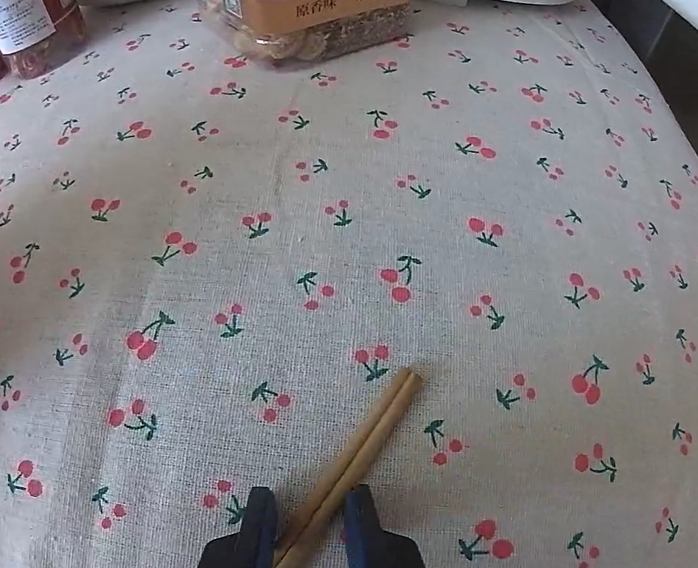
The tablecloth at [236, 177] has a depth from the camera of 6.8 inches.
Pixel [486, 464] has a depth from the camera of 4.9 inches.
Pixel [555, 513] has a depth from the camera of 4.6 inches.
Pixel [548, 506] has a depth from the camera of 4.7 inches.
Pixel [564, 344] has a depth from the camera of 5.7 inches.
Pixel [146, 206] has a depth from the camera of 6.5 inches.
